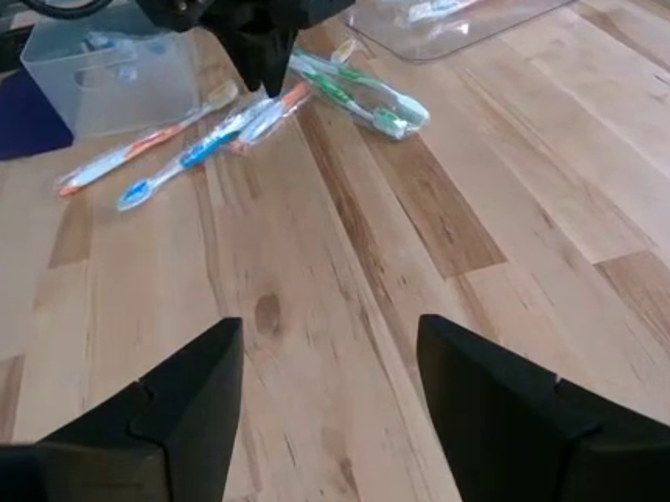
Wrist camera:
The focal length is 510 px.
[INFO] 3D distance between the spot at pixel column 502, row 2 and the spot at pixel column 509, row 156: 260 millimetres
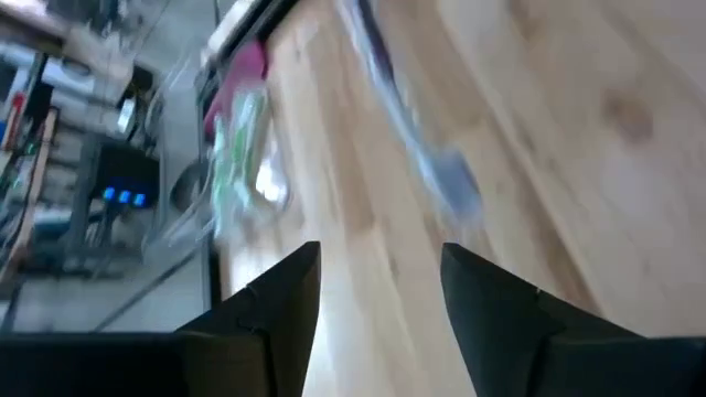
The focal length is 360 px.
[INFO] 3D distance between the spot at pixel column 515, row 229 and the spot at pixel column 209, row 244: 415 millimetres
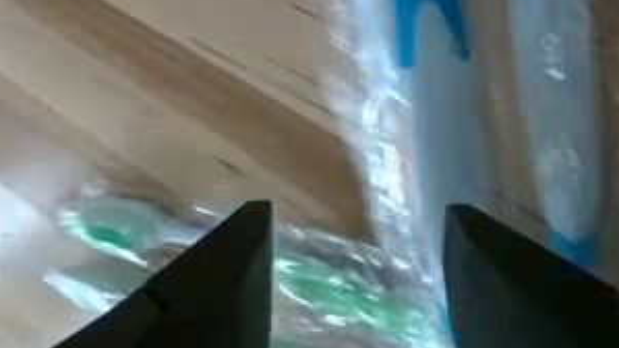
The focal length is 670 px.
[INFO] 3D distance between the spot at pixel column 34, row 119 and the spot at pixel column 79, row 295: 59 millimetres
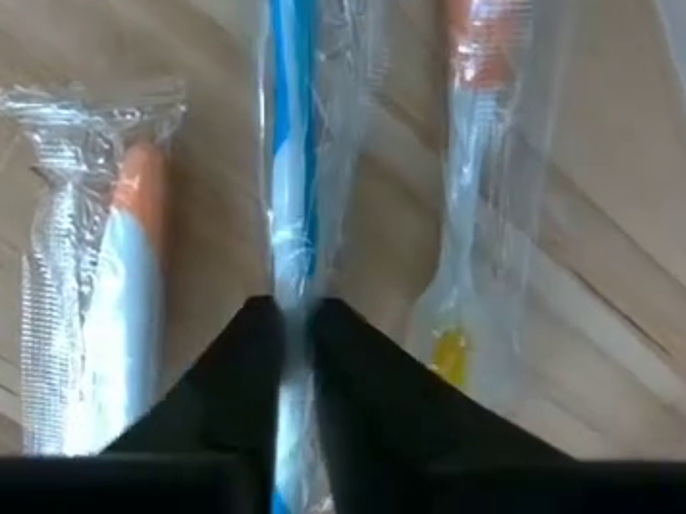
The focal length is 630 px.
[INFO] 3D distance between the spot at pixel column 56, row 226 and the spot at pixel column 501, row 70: 77 millimetres
